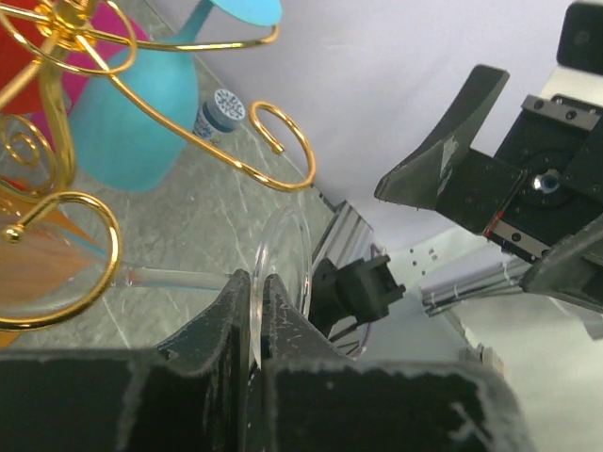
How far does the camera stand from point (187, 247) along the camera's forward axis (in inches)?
21.38

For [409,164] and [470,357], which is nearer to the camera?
[409,164]

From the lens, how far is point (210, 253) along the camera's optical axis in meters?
0.567

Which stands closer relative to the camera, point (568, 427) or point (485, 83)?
point (485, 83)

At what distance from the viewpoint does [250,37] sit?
2.460 feet

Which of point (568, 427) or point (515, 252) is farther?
point (568, 427)

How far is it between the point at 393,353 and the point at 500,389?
30.17 inches

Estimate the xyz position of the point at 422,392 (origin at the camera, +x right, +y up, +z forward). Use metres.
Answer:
(0.010, -0.013, 0.033)

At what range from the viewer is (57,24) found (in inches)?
6.14

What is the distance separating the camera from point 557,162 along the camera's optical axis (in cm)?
26.3

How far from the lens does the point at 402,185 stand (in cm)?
24.8

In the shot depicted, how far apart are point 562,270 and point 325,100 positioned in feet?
2.083

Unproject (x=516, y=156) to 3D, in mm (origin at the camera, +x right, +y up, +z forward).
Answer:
(142, 46, 276)

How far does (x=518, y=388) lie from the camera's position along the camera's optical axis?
1.240m

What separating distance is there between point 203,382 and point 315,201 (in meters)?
0.769

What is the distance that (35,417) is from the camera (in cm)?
3.0

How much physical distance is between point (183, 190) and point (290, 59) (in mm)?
335
